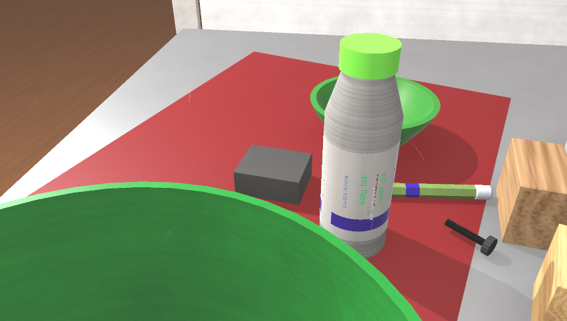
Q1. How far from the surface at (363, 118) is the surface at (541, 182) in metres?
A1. 0.123

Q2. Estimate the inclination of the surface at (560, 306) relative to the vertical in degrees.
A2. 0

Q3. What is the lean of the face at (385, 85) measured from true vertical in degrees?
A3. 18

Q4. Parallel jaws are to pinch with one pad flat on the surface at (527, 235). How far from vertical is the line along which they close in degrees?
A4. 90

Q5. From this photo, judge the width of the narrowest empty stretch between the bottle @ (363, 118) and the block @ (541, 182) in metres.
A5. 0.073

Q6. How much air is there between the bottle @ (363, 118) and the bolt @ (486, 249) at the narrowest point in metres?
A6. 0.039

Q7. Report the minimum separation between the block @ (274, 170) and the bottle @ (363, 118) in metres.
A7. 0.024

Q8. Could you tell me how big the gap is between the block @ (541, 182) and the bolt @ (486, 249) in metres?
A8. 0.010

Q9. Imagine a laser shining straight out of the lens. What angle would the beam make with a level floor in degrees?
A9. 33

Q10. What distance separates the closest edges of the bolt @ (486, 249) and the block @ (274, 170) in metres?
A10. 0.097

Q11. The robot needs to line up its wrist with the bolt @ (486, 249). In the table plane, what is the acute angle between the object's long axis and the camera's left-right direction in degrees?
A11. 49

